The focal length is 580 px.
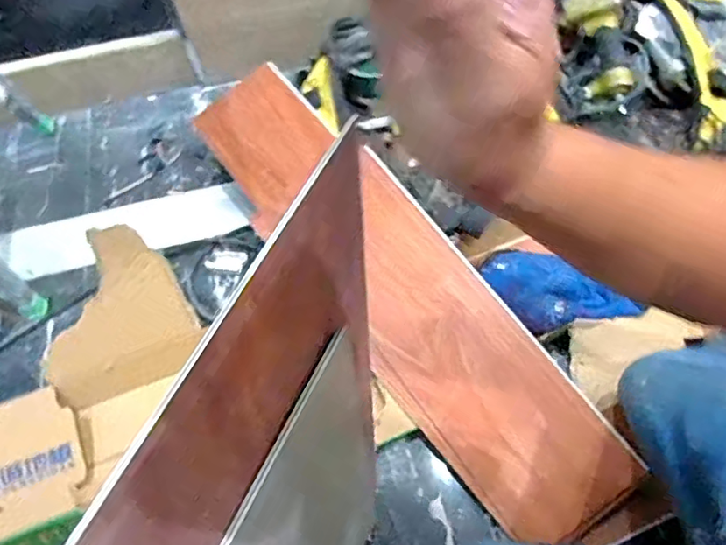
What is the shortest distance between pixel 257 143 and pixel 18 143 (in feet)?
1.84

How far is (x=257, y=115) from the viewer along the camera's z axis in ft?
3.66

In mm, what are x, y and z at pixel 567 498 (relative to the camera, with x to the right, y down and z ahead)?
(269, 297, 726)

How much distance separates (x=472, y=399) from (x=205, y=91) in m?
0.95

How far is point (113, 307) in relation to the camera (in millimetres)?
909

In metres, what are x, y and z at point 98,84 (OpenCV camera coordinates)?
(-0.567, -0.402, 1.309)

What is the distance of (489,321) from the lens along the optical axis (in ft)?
2.77

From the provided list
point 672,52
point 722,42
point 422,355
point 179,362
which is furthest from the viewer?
point 722,42

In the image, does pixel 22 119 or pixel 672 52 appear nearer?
pixel 672 52

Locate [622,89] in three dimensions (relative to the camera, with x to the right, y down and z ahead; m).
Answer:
(0.451, -0.315, 0.998)

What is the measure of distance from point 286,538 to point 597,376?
0.51 metres

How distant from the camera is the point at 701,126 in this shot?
3.169ft

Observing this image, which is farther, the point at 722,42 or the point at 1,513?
the point at 722,42

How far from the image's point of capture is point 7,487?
822 millimetres

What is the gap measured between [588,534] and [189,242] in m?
0.83

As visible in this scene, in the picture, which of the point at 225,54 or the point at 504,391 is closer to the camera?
the point at 504,391

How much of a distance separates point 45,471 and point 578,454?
743 mm

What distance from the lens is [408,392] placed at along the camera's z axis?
834 millimetres

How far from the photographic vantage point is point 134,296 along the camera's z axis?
917 mm

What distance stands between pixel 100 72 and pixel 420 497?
3.624 ft

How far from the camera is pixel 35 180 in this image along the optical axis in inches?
48.22

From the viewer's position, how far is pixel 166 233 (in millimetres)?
1149

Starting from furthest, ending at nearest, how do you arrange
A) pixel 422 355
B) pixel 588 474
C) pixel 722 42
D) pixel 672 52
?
pixel 722 42, pixel 672 52, pixel 422 355, pixel 588 474
